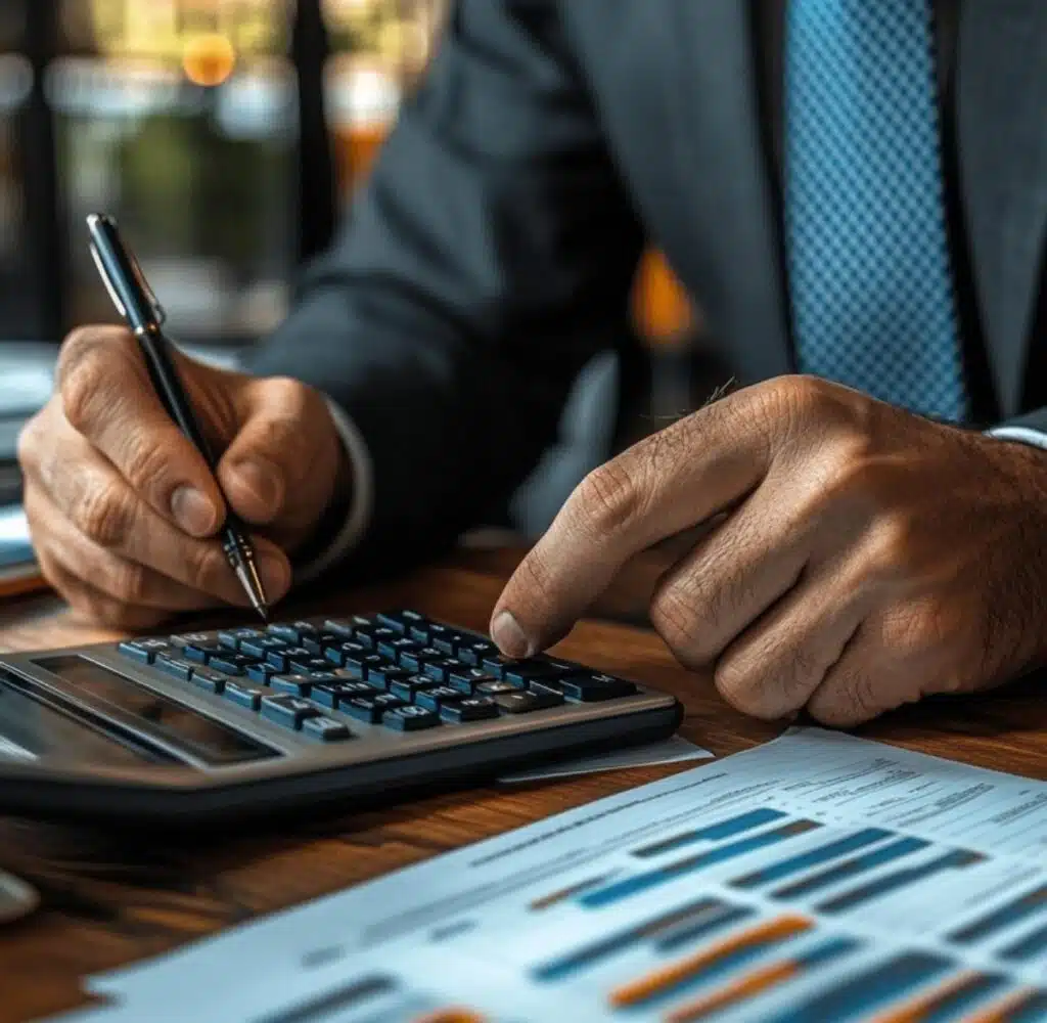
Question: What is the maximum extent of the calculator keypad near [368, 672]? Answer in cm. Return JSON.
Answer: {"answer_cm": 12.9}

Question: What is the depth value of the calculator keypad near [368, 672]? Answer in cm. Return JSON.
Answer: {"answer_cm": 56.4}

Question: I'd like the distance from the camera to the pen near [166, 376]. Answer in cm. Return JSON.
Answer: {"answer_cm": 68.5}

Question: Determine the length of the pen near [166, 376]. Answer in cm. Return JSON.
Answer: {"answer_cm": 13.5}

